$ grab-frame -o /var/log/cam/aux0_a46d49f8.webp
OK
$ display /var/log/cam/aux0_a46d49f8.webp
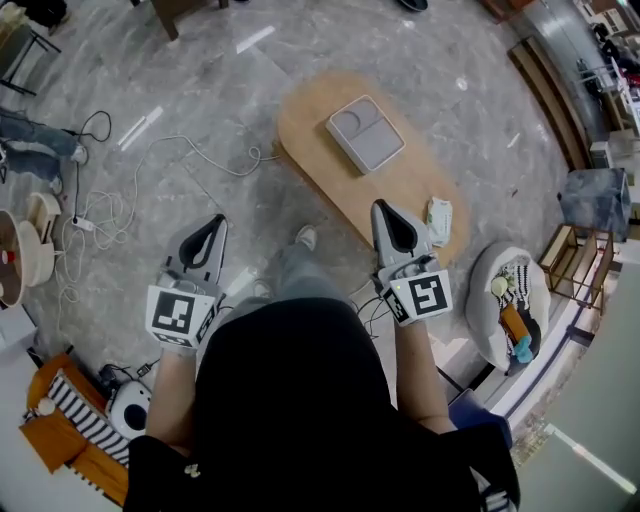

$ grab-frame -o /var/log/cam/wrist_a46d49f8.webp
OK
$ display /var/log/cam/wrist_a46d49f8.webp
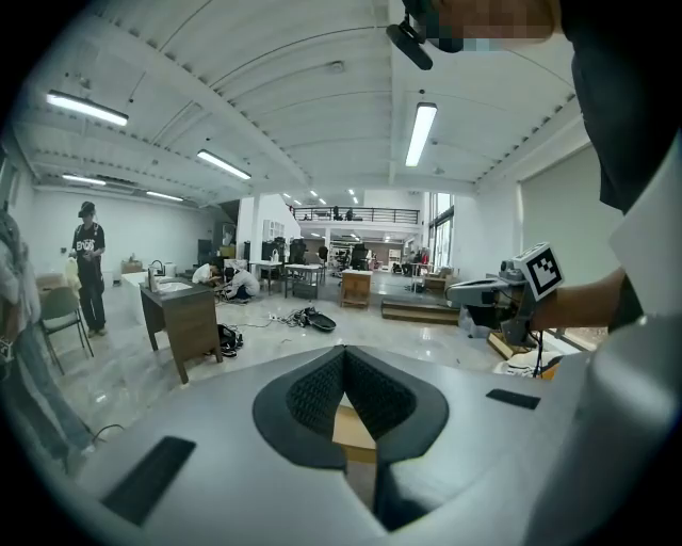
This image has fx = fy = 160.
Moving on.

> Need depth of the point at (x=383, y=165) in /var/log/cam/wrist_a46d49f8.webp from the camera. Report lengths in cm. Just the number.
285
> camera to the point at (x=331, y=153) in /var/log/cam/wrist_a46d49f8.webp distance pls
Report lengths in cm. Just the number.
254
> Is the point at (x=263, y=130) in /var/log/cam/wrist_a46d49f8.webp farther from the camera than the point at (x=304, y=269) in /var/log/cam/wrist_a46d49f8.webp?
nope
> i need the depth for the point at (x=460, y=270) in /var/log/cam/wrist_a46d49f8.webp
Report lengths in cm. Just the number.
369
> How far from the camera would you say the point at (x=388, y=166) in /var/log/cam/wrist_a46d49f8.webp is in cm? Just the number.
286
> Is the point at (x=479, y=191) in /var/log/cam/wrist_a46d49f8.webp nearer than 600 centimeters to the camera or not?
yep
